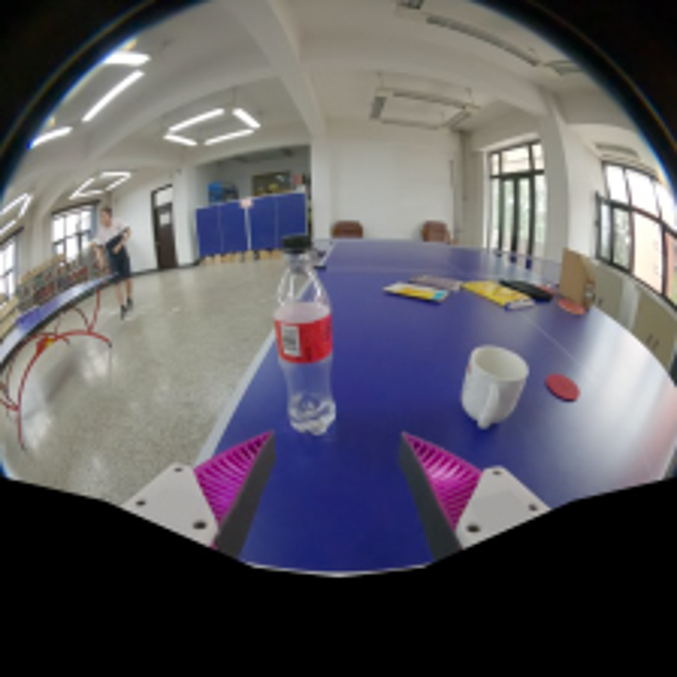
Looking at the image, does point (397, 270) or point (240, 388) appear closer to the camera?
point (240, 388)

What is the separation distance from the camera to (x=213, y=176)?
6.799 m

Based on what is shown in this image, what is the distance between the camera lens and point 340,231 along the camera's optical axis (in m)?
5.800

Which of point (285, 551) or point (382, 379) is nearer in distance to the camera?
point (285, 551)

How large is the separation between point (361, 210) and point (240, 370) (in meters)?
5.416

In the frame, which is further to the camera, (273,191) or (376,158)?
(273,191)

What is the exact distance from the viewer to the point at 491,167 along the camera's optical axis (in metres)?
4.482

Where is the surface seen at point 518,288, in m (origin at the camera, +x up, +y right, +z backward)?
(0.225, 0.826, -0.996)

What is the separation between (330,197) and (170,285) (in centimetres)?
428.0

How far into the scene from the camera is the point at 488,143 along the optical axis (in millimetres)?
3855

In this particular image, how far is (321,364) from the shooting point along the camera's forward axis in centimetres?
29.0

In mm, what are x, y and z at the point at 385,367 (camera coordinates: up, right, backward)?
(-55, 86, -485)

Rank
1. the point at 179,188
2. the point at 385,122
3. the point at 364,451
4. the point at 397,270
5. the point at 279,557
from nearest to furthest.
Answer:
1. the point at 279,557
2. the point at 364,451
3. the point at 397,270
4. the point at 385,122
5. the point at 179,188

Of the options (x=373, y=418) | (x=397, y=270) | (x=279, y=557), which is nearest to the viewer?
(x=279, y=557)

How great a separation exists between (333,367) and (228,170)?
977.2cm

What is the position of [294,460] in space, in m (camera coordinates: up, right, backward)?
(-0.150, -0.054, -0.295)

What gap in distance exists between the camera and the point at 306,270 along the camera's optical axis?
0.882 feet

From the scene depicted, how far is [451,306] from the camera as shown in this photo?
78.8cm

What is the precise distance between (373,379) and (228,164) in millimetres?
9876

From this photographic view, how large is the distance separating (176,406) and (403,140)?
693.6 centimetres

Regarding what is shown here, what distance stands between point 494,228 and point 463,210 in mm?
1138

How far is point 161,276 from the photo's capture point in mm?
6019

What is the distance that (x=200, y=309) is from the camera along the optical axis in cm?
325.5
